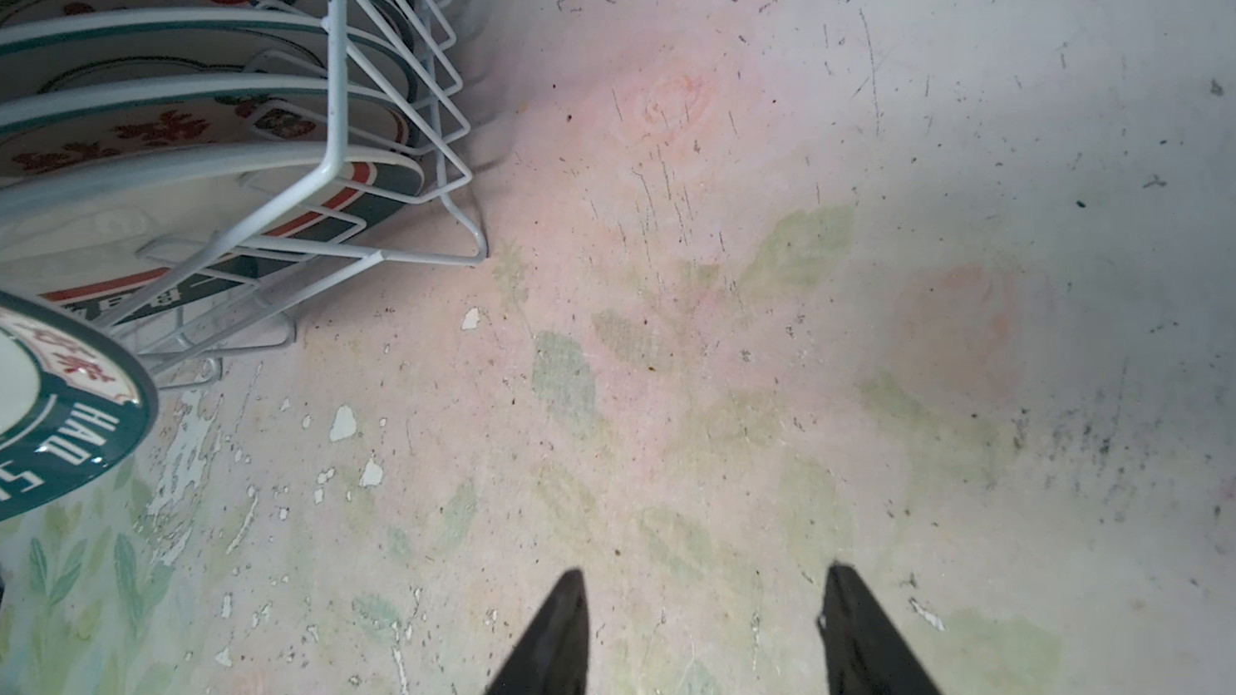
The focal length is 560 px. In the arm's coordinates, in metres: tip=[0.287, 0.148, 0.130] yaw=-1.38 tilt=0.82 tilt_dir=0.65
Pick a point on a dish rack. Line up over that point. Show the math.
Dish rack: pixel (183, 341)
Spot straight below the gripper: (835, 509)
Offset right in the image ≈ -0.398 m
Offset up in the image ≈ 0.077 m
Image right, in the arm's axes = (cos(yaw), sin(yaw)) = (cos(-1.38), sin(-1.38)) = (0.190, -0.982)
Image up, in the arm's axes = (-sin(yaw), cos(yaw)) = (0.982, 0.190)
Move = offset right × image right + offset up × image up = -0.398 × (0.190, -0.982) + 0.077 × (0.982, 0.190) = (0.000, 0.405) m
Target = tip + move = (0.287, 0.148) + (0.000, 0.405) = (0.287, 0.553) m
Distance to move = √(0.000² + 0.405²) = 0.405 m
Lined up before the move (within 0.02 m)? 0.405 ≥ 0.02, so no
